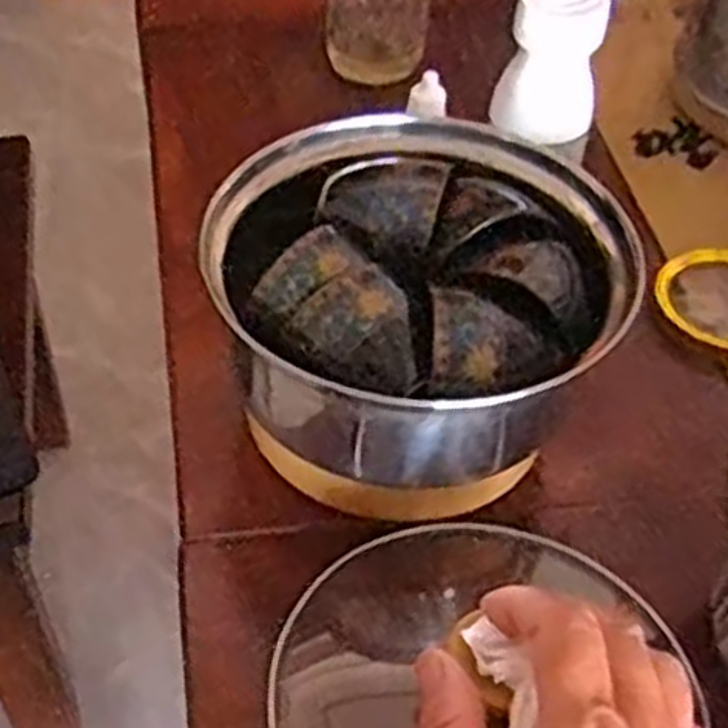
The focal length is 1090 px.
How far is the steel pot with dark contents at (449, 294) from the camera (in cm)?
44.7
